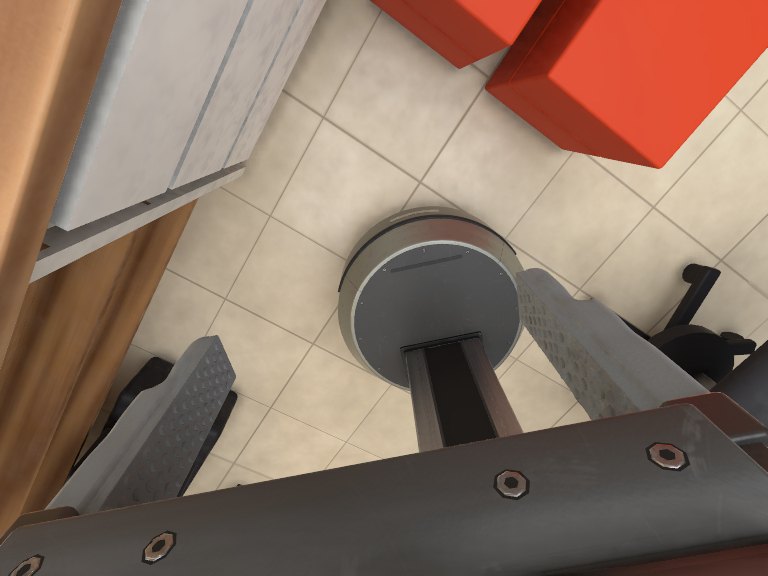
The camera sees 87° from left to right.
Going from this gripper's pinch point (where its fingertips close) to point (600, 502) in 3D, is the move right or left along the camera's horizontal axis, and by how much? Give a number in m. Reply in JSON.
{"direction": "right", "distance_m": 0.032}

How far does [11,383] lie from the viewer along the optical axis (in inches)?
30.51

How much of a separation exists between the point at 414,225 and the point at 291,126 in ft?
1.489

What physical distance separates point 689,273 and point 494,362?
0.746m

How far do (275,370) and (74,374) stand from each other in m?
0.731

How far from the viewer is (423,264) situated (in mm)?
1041

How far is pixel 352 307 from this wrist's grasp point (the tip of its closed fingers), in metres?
0.940

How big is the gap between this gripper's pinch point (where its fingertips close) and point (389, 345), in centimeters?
99.7

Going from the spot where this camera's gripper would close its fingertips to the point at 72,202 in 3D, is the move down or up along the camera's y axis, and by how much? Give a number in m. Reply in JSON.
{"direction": "up", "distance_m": 0.097}

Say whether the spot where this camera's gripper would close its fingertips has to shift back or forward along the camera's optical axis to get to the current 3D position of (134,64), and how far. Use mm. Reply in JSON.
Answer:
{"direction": "forward", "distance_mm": 204}

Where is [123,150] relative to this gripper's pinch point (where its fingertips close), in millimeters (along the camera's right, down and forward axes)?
(-264, -157, 266)

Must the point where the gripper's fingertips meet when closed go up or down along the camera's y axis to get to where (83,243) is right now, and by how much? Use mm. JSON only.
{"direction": "up", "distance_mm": 70}

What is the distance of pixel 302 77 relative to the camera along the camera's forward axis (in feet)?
3.569

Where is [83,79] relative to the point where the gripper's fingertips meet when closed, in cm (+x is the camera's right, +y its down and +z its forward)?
(-22.8, -17.7, 16.3)

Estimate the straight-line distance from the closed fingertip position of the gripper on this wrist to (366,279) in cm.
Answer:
90.5

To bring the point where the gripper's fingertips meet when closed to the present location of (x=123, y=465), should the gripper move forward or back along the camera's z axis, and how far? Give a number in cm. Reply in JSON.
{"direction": "back", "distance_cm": 5.7}

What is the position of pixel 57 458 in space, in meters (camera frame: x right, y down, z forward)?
(-0.951, 0.497, 1.178)

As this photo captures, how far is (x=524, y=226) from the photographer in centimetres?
127.4

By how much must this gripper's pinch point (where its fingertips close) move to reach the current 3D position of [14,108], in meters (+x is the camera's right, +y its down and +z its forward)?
(-0.263, -0.145, 0.142)

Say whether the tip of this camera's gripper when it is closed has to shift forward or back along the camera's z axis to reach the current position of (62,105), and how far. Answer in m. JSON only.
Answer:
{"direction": "forward", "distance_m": 0.157}
